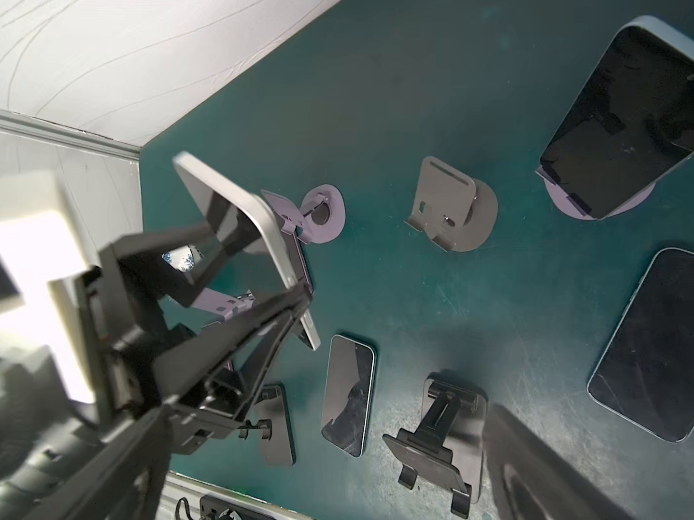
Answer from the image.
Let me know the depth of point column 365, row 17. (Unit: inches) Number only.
18.6

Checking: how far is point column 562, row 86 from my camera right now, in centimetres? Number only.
35.1

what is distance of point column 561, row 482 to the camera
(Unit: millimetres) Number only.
75

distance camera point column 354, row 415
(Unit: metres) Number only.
0.467

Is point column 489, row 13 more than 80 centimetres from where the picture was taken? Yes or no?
No.

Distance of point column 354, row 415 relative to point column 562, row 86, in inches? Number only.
17.5

